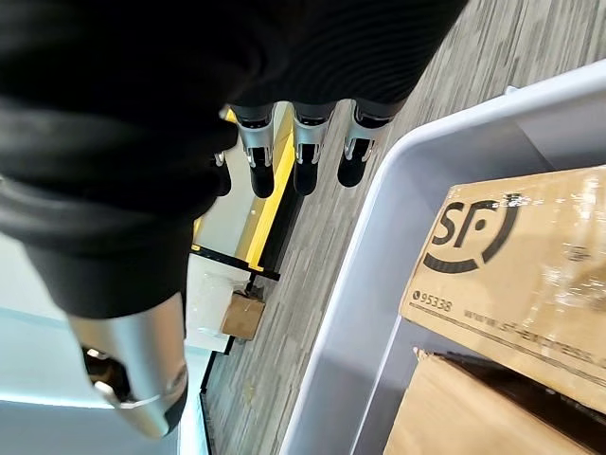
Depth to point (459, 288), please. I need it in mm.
257mm.
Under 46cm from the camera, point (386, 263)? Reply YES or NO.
YES.
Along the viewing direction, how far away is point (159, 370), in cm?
11cm.
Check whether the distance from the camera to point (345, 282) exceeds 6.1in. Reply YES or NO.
YES.
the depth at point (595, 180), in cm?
19cm.
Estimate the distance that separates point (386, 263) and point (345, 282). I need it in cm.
5cm.
